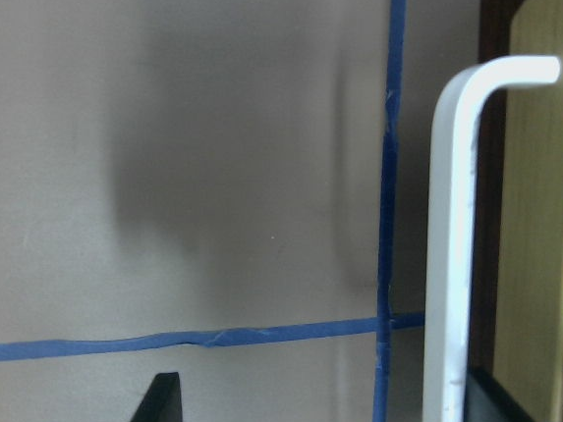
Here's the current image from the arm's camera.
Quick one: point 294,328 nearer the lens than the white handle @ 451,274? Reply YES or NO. NO
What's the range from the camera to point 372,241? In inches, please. 11.5 inches
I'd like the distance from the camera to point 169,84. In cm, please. 24.9 centimeters
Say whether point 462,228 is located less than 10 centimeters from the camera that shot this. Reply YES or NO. NO
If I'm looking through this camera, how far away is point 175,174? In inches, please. 10.1 inches
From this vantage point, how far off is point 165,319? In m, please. 0.265 meters
